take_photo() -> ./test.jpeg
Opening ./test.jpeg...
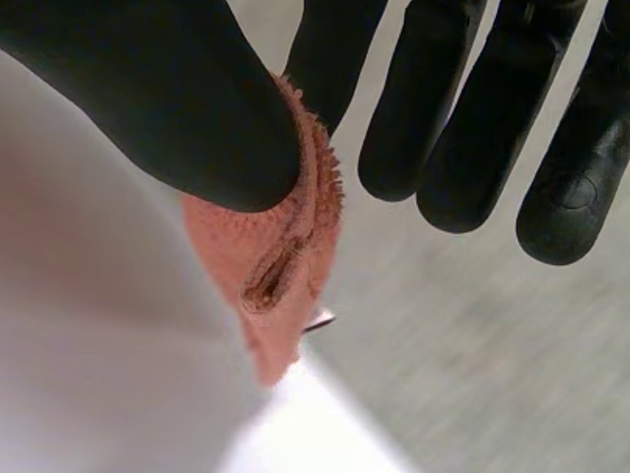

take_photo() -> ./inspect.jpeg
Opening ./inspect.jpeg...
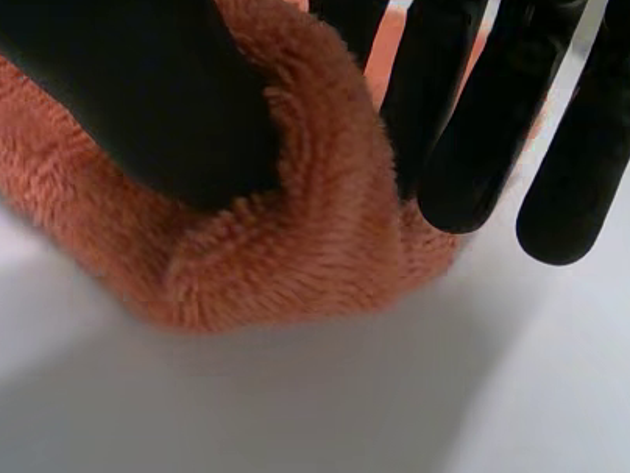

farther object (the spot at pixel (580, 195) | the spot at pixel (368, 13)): The spot at pixel (368, 13).
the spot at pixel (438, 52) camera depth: 5 inches.
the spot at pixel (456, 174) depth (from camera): 5 inches.
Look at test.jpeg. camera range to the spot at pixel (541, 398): 23 inches.
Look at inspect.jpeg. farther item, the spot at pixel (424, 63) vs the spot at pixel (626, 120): The spot at pixel (424, 63).
